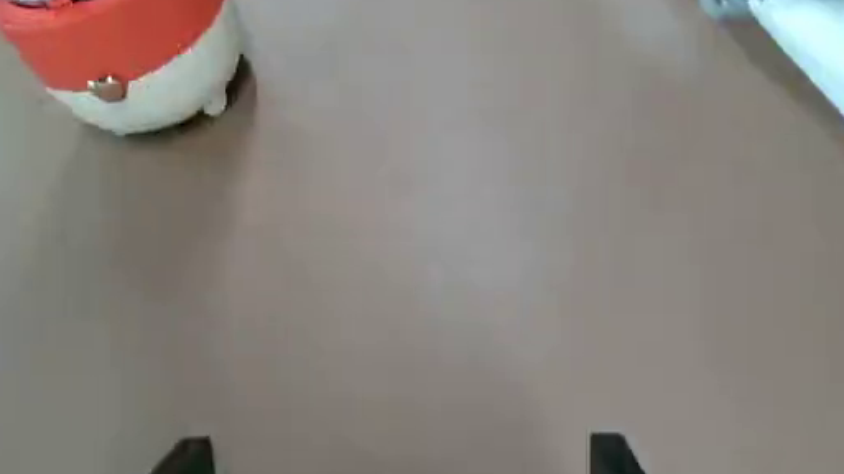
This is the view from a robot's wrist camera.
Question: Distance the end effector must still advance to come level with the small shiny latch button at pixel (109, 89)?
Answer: 13.6in along the approach axis.

